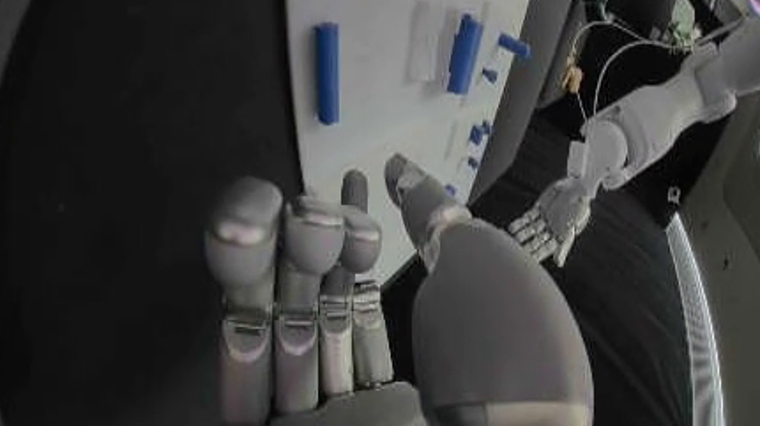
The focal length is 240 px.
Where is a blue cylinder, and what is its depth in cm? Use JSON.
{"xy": [327, 32], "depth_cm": 10.7}
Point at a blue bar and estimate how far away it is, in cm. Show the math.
Pixel: (467, 45)
Edge pixels: (454, 93), (473, 17)
Span in pixels = √((473 − 454)² + (93 − 17)²) = 78 px
Physical span ≈ 6.0 cm
Depth = focal length × physical span / span in pixels = 240 × 6.0 / 78 = 18.5 cm
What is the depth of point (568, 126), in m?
2.219
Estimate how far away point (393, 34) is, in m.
0.154
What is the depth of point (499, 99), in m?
0.369
